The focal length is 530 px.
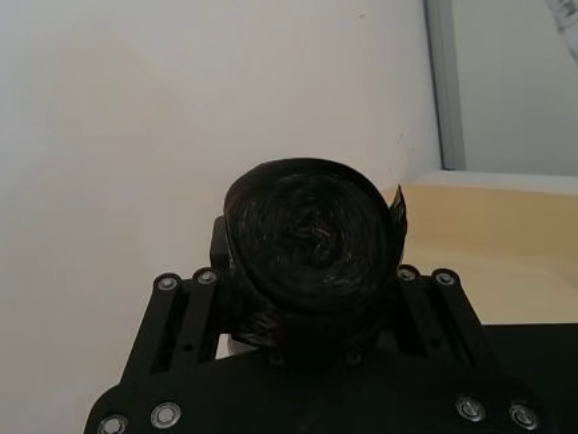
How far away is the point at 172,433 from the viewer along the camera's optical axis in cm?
10.5

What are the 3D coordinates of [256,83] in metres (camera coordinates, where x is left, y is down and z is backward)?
(0.023, -0.097, -0.377)

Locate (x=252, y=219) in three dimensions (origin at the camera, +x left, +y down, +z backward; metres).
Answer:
(0.009, 0.001, -0.126)

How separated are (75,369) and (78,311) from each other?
1.13 inches

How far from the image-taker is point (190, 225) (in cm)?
33.5

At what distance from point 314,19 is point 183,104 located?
0.174m

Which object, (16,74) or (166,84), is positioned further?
(166,84)

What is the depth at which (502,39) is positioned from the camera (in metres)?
0.649

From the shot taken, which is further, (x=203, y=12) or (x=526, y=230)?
(x=526, y=230)

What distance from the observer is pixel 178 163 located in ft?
1.052

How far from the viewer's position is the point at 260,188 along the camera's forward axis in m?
0.129

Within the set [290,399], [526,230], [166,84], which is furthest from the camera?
[526,230]

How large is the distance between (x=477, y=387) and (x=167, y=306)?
8.1cm

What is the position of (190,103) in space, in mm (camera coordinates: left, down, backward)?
(62, -71, -323)

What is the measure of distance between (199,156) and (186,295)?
198mm

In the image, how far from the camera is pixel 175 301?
14.8cm

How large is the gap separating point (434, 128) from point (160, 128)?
1.682 feet

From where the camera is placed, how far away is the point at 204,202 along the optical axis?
345 mm

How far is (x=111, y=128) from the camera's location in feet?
0.905

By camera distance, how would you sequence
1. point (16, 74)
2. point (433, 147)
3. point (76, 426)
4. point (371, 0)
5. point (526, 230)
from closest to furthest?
point (16, 74) → point (76, 426) → point (526, 230) → point (371, 0) → point (433, 147)

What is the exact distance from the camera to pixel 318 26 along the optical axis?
44.1 cm

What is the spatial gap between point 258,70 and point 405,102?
30.0 cm

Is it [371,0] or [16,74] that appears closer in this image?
[16,74]
